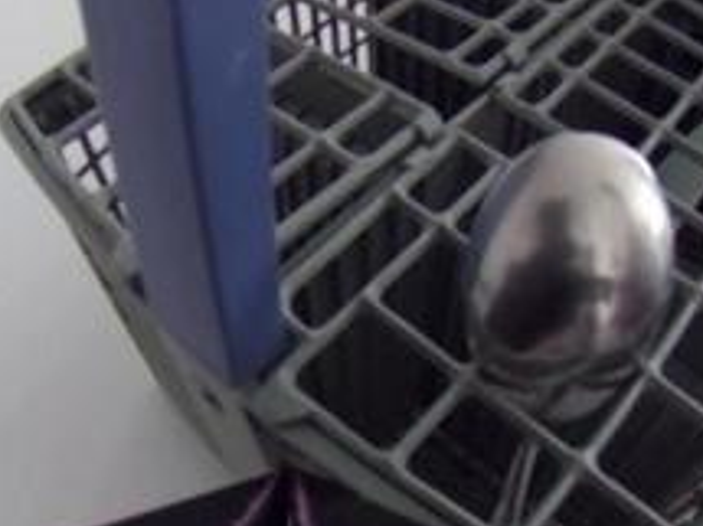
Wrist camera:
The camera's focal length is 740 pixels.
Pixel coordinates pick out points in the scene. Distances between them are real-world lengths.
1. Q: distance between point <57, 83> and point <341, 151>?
roughly 68 millimetres
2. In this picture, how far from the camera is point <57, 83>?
roughly 147 millimetres
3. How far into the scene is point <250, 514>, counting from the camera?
roughly 84 millimetres
